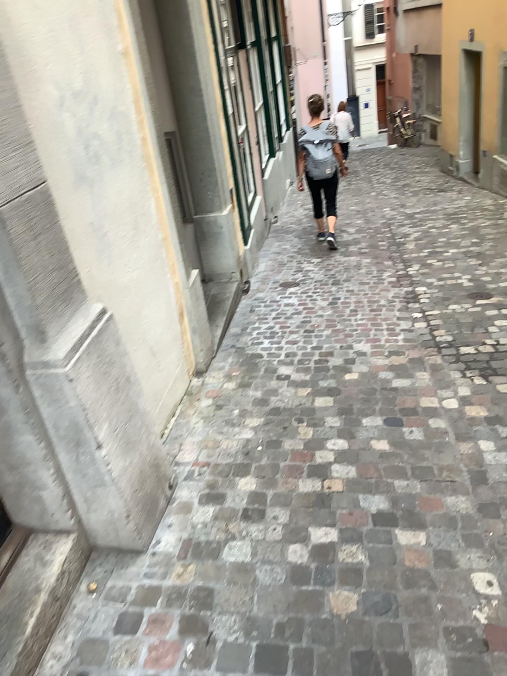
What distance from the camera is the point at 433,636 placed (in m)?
1.62

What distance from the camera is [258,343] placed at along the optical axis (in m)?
3.71

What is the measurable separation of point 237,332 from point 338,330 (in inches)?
27.2

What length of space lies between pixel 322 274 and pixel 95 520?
134 inches

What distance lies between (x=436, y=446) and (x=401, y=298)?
6.54ft

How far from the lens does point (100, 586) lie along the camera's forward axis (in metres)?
1.85

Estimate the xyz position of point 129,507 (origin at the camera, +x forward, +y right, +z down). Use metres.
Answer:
(2.01, -0.44, 0.63)

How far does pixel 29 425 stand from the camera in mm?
1817

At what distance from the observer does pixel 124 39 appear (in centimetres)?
239

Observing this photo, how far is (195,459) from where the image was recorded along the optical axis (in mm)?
2523

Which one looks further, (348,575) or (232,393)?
(232,393)

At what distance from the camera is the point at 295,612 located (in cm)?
171

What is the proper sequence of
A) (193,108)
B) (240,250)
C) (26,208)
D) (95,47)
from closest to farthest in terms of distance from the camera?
(26,208)
(95,47)
(193,108)
(240,250)

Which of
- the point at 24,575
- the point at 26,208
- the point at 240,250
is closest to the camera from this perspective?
the point at 26,208

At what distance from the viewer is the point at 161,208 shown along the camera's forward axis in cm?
279

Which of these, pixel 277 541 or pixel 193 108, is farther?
pixel 193 108

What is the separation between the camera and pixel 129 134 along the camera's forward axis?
247 cm

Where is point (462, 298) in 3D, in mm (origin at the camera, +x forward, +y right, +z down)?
(4168, 1555, -239)

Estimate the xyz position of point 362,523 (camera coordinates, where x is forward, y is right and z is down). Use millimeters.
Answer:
(2055, 400, 703)

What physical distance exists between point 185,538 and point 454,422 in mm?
1385

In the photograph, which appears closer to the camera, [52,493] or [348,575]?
[348,575]

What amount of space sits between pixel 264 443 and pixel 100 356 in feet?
3.40

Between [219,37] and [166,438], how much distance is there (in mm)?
3194
